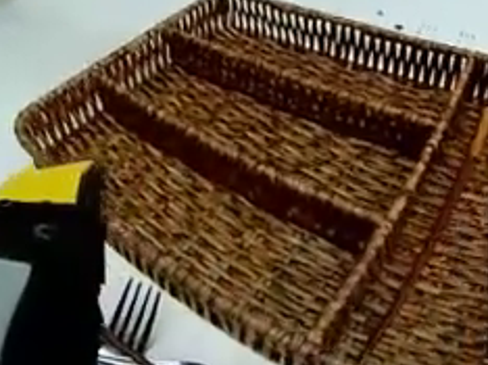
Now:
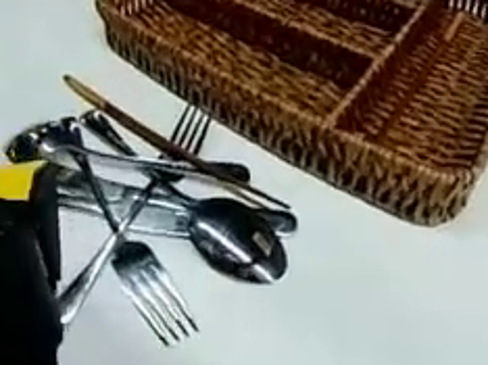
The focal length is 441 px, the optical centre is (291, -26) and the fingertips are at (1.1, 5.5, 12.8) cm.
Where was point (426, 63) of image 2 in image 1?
[450, 193]
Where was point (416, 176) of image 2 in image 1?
out of view
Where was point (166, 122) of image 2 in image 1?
[107, 297]
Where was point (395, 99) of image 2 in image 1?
[408, 256]
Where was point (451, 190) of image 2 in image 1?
out of view
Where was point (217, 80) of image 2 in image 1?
[157, 272]
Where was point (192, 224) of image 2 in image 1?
out of view
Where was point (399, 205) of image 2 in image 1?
out of view
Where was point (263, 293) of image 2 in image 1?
out of view
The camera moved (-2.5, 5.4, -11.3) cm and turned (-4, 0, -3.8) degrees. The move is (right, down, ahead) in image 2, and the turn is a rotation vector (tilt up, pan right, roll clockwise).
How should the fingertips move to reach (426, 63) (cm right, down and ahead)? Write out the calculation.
In image 1: (450, 193)
Lens distortion: too large to triangulate
Depth ≈ 37.2 cm
Right of the camera ≈ 12.0 cm
Down from the camera ≈ 7.9 cm
Offset = (right, down, depth) − fingertips = (12.0, 7.9, 37.2) − (1.1, 5.5, 12.8) = (10.9, 2.4, 24.4) cm
Between the fingers? no
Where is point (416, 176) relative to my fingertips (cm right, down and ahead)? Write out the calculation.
In image 1: out of view, so can't triangulate
Depth ≈ 22.5 cm
Right of the camera ≈ 7.1 cm
Down from the camera ≈ 11.5 cm
Offset = (right, down, depth) − fingertips = (7.1, 11.5, 22.5) − (1.1, 5.5, 12.8) = (6.0, 6.0, 9.7) cm
Between the fingers? no
